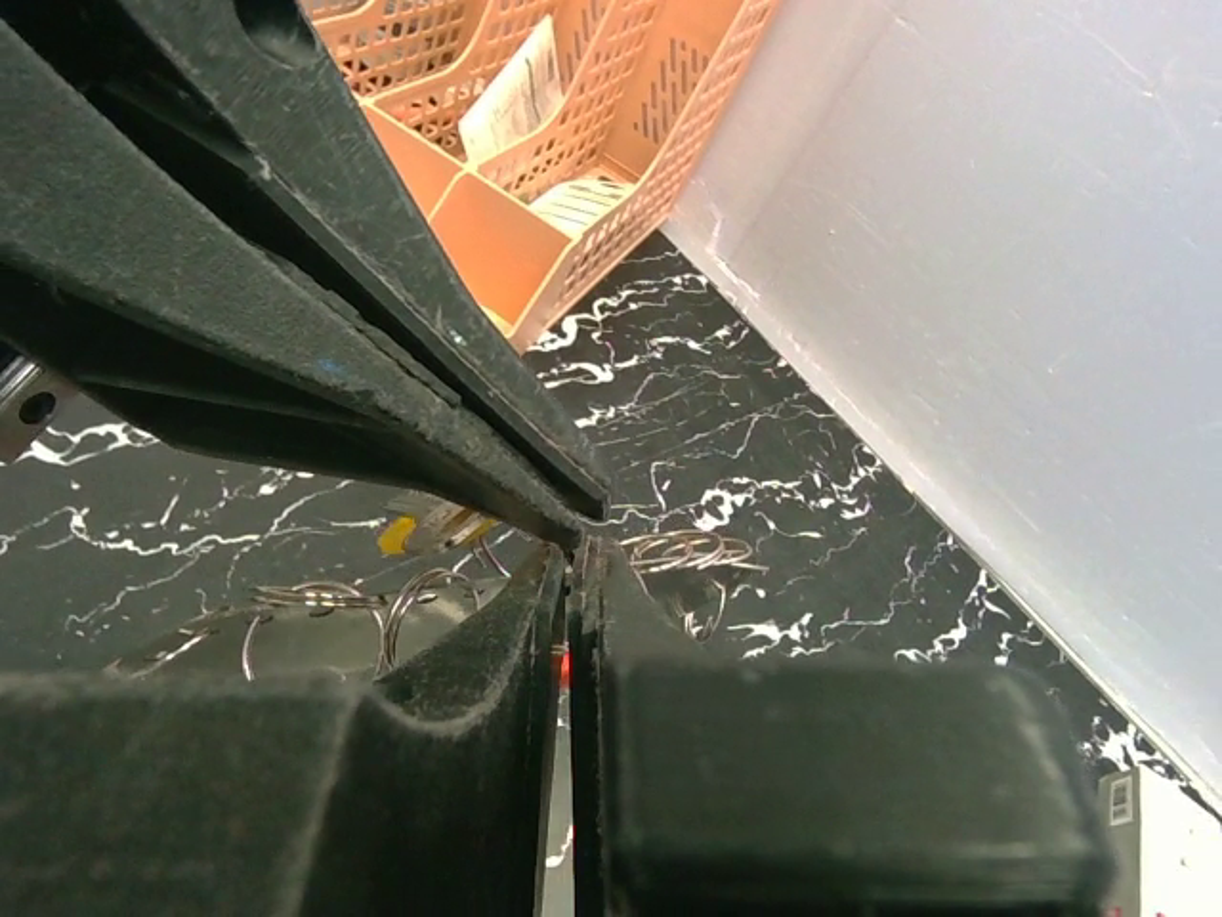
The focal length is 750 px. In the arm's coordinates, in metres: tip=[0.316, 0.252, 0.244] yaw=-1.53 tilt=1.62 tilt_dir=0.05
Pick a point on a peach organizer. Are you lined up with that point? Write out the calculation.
Peach organizer: pixel (531, 220)
Going straight down, the gripper lands at: (391, 856)
Offset right in the image: about 0.012 m
Offset up in the image: about 0.335 m
Image right, in the arm's axes = (cos(yaw), sin(yaw)) = (cos(-1.53), sin(-1.53)) = (0.041, -0.999)
Image up, in the arm's axes = (-sin(yaw), cos(yaw)) = (0.999, 0.041)
Move = offset right * image right + offset up * image up = 0.012 * (0.041, -0.999) + 0.335 * (0.999, 0.041) = (0.335, 0.002) m
Target = tip + move = (0.316, 0.252) + (0.335, 0.002) = (0.651, 0.254) m
Distance to move = sqrt(0.335^2 + 0.002^2) = 0.335 m
Lined up (within 0.02 m)? 0.335 >= 0.02, so no
